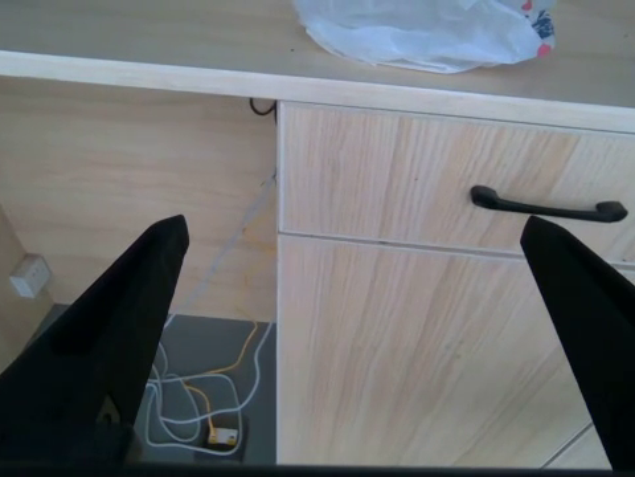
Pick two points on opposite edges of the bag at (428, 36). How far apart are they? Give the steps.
Real span ≈ 18.8 cm
Opposite edges: (310, 36), (553, 36)
Span in the image = 553 - 310 = 243 px
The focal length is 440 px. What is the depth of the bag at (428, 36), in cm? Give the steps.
Distance = focal length × real span / span in the image = 440 × 18.8 / 243 = 34.0 cm
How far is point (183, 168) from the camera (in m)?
0.944
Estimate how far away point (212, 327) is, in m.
1.247
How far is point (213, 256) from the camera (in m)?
1.118
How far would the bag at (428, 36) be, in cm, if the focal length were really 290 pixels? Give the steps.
Distance = focal length × real span / span in the image = 290 × 18.8 / 243 = 22.4 cm
